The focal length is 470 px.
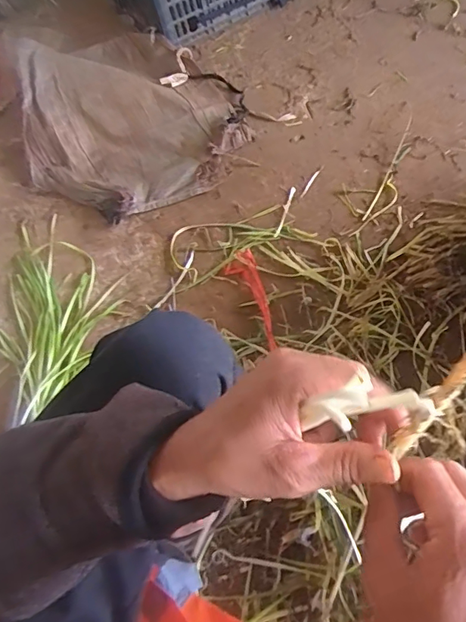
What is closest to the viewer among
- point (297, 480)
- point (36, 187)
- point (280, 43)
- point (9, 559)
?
point (297, 480)

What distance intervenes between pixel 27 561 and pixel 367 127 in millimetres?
1035

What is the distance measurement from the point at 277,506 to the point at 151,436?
49.6cm

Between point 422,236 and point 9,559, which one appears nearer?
point 9,559

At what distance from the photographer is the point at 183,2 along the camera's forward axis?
1.20 metres

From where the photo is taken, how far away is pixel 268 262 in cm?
92.3

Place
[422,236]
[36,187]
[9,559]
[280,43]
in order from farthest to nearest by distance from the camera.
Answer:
1. [280,43]
2. [36,187]
3. [422,236]
4. [9,559]

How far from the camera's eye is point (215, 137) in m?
1.07

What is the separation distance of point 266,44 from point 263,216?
1.969 ft

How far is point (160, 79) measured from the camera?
121.2 cm

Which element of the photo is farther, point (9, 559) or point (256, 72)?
point (256, 72)

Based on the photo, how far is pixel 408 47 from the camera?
1164 millimetres

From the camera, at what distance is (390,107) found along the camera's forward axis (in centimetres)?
107.6

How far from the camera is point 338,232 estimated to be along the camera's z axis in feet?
3.07

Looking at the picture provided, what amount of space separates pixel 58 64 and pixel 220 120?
1.490ft

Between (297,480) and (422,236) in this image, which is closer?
(297,480)

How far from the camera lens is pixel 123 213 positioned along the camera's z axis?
3.356ft

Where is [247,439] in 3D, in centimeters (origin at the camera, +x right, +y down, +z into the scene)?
(0.9, 6.4, 25.1)

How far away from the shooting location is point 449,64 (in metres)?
1.11

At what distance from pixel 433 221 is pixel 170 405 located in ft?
2.23

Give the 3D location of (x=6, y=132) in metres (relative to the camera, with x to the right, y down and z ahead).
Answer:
(-0.570, -0.456, 1.210)

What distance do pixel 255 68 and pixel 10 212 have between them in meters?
0.71

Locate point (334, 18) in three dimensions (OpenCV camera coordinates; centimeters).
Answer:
(30.0, -87.0, 128.0)
